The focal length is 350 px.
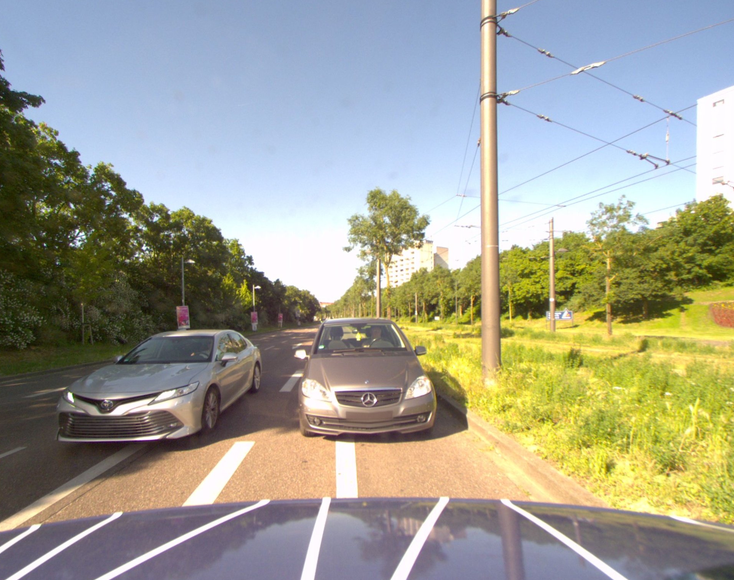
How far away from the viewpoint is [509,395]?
234 inches

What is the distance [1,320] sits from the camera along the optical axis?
41.9ft

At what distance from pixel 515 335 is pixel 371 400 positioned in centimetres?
2166

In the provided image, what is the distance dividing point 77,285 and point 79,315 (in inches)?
108

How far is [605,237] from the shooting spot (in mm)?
21213

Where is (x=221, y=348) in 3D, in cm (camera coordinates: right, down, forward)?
(-268, 107, 599)

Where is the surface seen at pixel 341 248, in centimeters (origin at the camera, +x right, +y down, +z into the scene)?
(-169, -240, 2111)

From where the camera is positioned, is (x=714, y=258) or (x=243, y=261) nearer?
(x=714, y=258)

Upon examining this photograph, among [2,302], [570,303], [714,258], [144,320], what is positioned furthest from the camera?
[570,303]

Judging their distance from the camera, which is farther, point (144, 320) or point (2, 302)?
point (144, 320)

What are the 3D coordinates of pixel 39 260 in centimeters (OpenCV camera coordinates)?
(-1836, -171, 1766)

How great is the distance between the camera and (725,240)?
40.1 meters

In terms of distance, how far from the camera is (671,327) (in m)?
34.6

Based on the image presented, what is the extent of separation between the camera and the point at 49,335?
48.9 ft

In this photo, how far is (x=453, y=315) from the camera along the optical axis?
80139 mm

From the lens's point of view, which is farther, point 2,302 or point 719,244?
point 719,244

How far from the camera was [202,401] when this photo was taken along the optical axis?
13.9 ft

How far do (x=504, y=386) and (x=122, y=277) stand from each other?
24286 millimetres

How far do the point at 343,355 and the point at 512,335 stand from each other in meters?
20.2

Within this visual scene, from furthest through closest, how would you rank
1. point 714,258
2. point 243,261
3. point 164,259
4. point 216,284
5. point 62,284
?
point 243,261 → point 714,258 → point 164,259 → point 216,284 → point 62,284

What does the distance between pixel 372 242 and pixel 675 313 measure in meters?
35.7

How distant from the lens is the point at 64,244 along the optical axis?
1881cm

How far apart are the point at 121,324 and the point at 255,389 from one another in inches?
732
